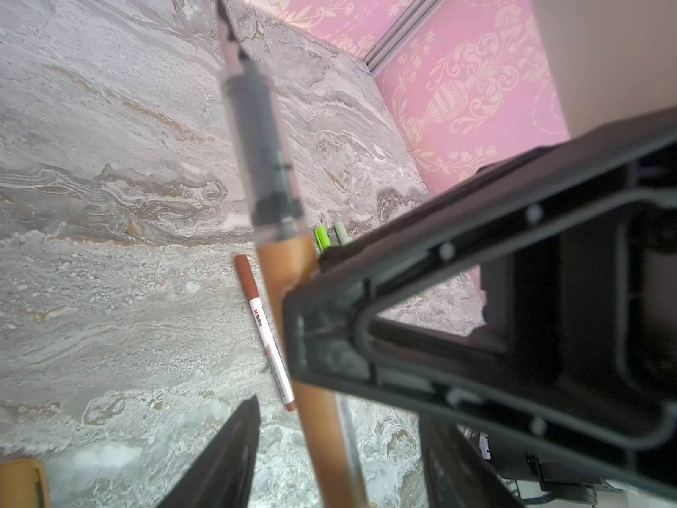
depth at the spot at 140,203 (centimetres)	24.3
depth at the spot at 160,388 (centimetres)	20.7
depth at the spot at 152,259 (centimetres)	23.3
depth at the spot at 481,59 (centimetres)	61.2
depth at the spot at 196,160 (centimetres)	29.3
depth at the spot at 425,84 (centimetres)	69.4
